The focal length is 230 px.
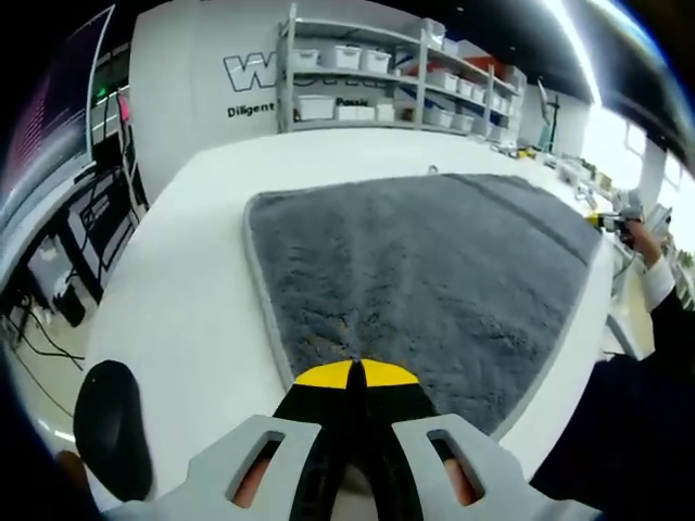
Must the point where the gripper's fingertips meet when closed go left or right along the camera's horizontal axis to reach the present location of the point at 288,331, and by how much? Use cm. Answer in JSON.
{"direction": "left", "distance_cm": 3.8}

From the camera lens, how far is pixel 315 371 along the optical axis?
9.4 centimetres

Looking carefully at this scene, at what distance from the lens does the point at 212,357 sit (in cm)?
11.8

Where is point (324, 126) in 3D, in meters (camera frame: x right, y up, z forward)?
(-0.286, 1.391, 2.100)

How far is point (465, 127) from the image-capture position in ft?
9.093

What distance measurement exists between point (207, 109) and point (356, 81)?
1800 mm

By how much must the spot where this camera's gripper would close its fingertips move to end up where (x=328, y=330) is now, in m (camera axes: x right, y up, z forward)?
(-0.012, 0.006, 0.018)

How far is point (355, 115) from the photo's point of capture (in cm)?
222.6

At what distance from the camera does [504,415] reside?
0.089m

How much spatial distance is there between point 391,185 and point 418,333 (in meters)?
0.265

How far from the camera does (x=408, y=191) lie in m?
0.327

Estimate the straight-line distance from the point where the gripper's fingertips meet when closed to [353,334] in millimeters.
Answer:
17

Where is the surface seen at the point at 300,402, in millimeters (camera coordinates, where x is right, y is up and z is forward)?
(-19, -52, 72)

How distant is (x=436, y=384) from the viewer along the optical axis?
111 millimetres

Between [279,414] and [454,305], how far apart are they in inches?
5.53

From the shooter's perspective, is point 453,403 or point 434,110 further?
point 434,110

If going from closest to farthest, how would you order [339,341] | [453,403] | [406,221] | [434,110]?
[453,403], [339,341], [406,221], [434,110]

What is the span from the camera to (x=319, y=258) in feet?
0.648

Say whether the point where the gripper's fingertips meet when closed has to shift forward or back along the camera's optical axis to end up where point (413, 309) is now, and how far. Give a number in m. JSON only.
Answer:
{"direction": "forward", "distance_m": 0.032}

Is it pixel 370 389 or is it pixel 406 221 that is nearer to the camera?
pixel 370 389

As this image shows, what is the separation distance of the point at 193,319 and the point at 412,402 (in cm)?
15.6

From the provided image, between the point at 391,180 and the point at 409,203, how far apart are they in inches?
3.53

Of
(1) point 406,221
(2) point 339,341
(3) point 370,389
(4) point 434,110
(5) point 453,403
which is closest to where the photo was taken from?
(3) point 370,389

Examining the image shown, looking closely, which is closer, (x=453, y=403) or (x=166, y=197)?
(x=453, y=403)

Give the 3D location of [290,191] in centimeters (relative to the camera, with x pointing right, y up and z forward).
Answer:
(-8.5, 9.6, 30.4)

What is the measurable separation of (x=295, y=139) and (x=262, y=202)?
604mm

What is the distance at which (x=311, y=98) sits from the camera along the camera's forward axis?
1879 millimetres
